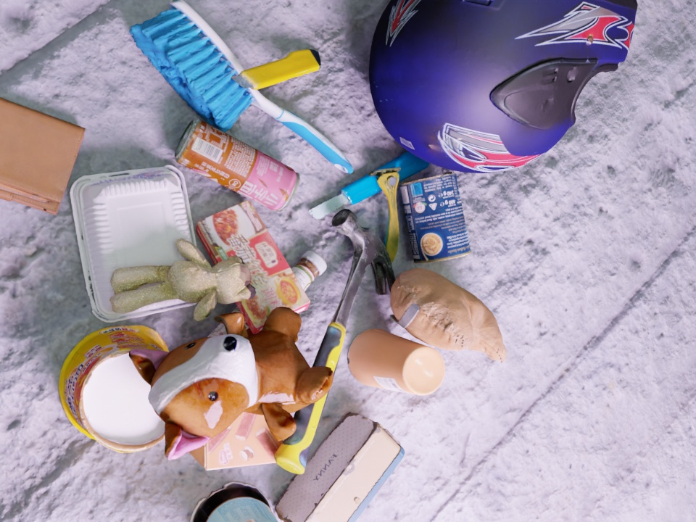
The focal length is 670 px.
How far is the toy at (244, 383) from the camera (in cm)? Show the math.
Edges: (165, 430), (333, 372)
Physical size across the line of sight ≈ 18.0 cm
Apparent size = √((333 - 165)² + (430 - 372)²) = 178 px
Depth = focal length · physical size / apparent size = 670 · 18.0 / 178 = 67.8 cm
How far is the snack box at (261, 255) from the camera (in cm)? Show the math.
Edges: (237, 204), (299, 313)
Physical size across the line of sight ≈ 15.0 cm
Apparent size = √((299 - 237)² + (313 - 204)²) = 125 px
Depth = focal length · physical size / apparent size = 670 · 15.0 / 125 = 80.4 cm
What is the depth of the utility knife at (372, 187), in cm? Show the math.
Edges: (311, 214), (419, 158)
Physical size across the line of sight ≈ 16.3 cm
Apparent size = √((419 - 311)² + (214 - 158)²) = 122 px
Depth = focal length · physical size / apparent size = 670 · 16.3 / 122 = 89.5 cm
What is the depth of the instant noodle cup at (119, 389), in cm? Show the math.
Edges: (118, 325), (118, 452)
Physical size across the line of sight ≈ 14.0 cm
Apparent size = 452 - 325 = 127 px
Depth = focal length · physical size / apparent size = 670 · 14.0 / 127 = 73.9 cm
